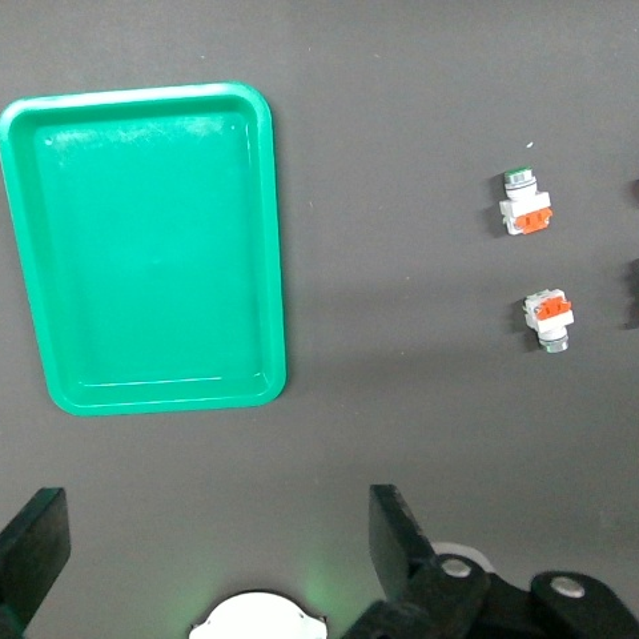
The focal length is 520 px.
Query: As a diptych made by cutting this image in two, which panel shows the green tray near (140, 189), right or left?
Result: left
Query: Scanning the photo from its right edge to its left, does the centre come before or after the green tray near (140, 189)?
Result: before
